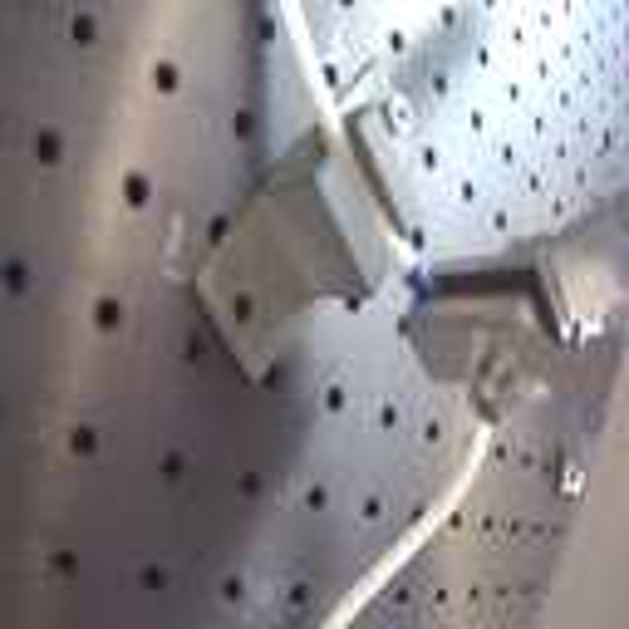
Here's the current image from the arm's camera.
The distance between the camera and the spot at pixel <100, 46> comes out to 115 millimetres.
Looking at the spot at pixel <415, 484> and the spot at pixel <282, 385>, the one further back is the spot at pixel <415, 484>.
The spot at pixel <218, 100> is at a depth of 135 millimetres.
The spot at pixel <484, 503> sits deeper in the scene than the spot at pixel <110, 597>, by 93 millimetres.
